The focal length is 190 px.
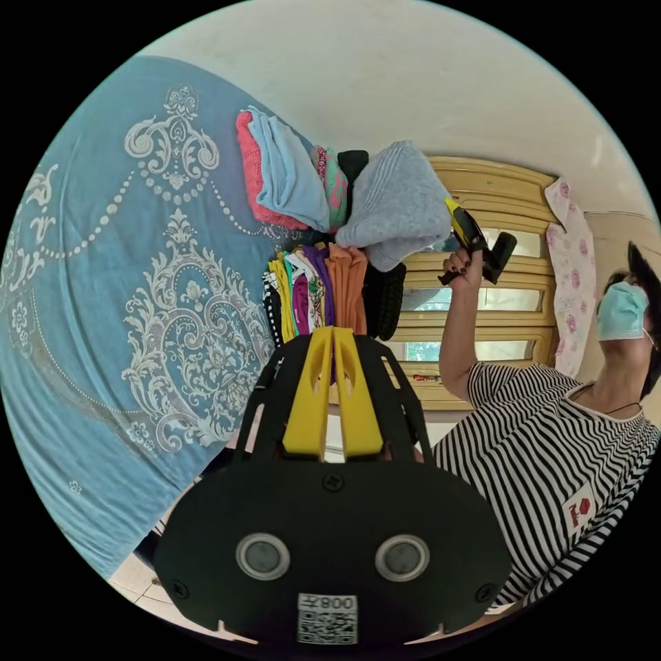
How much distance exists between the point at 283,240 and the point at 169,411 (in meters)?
1.05

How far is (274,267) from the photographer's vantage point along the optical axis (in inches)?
37.43

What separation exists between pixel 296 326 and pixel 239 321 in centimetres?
30.1

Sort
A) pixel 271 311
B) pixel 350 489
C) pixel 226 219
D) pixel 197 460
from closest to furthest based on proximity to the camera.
pixel 350 489 < pixel 197 460 < pixel 226 219 < pixel 271 311

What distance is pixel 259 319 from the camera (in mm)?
970

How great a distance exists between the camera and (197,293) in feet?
2.06

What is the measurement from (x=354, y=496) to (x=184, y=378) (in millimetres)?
773

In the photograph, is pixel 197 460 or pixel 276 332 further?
pixel 276 332

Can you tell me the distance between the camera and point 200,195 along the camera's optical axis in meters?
0.55

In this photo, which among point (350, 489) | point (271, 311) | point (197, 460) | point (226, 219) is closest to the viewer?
point (350, 489)

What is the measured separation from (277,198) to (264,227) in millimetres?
373

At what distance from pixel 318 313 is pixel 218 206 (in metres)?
0.72

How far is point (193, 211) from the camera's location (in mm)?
544

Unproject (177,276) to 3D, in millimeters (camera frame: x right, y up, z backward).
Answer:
(-553, 215, -535)

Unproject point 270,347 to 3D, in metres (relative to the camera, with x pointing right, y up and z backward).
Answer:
(-0.349, -0.058, -1.048)

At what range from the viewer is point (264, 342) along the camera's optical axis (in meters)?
1.01

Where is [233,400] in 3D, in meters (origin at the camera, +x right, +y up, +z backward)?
(-0.459, -0.291, -0.794)

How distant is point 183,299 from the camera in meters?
0.57

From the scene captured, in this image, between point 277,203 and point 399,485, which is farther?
point 277,203

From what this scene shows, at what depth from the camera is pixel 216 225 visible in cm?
66.4

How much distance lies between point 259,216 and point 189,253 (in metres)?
0.42

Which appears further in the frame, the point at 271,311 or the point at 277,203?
the point at 271,311

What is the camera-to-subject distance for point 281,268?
944 mm
